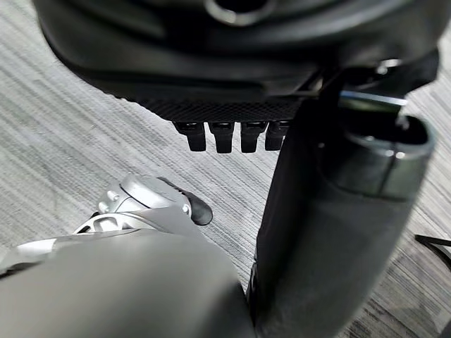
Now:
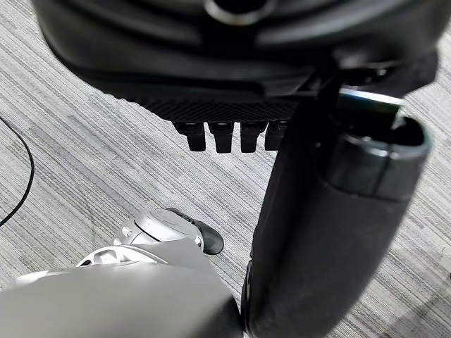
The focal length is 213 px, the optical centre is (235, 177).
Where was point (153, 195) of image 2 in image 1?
[138, 168]
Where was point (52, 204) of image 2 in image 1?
[25, 179]
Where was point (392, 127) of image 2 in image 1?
on the gripper
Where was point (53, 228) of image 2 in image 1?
[28, 205]
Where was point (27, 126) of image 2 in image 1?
out of view
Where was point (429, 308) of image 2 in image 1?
[395, 265]
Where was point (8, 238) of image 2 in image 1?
out of view
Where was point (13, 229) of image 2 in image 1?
out of view
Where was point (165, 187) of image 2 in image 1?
[150, 160]
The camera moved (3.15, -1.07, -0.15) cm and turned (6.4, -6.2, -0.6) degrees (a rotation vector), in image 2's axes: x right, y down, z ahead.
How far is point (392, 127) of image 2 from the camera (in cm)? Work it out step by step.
Match in image 1: it moves with the camera, so can't triangulate
Depth ≈ 4.8 cm
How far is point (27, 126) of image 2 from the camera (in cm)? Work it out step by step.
Match in image 1: out of view, so can't triangulate
Depth ≈ 58.2 cm
